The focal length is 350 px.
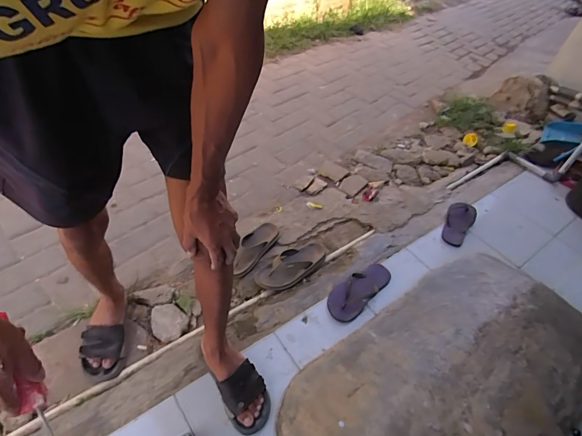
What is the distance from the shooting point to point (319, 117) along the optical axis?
6.578ft

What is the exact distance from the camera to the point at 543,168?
5.670ft

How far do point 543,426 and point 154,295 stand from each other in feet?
3.534

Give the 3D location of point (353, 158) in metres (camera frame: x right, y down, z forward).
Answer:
(0.305, -0.294, 1.718)

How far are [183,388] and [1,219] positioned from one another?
0.868m

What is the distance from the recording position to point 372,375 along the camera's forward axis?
0.904 metres

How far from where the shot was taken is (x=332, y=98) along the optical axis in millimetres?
2230

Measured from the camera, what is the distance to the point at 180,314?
104.8cm

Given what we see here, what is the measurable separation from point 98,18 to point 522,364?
1.151m

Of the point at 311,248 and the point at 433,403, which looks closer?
the point at 433,403

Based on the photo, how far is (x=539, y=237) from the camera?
1.410 metres

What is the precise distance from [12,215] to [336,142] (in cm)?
140.6

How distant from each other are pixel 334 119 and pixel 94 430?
68.43 inches

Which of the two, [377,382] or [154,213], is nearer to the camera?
[377,382]

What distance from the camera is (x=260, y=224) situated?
4.427 ft

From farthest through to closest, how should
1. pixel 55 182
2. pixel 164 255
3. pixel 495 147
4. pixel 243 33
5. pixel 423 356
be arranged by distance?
pixel 495 147
pixel 164 255
pixel 423 356
pixel 55 182
pixel 243 33

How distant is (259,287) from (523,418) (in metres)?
0.760

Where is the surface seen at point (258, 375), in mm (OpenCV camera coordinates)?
(-82, 389, 871)

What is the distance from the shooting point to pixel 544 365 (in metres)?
0.936

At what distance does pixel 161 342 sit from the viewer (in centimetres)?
100.1

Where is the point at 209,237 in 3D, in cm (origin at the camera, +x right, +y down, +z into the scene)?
(-13.0, 3.0, 55.8)

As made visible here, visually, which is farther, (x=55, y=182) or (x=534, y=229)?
(x=534, y=229)

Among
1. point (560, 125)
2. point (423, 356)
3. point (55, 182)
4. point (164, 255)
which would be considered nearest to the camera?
point (55, 182)
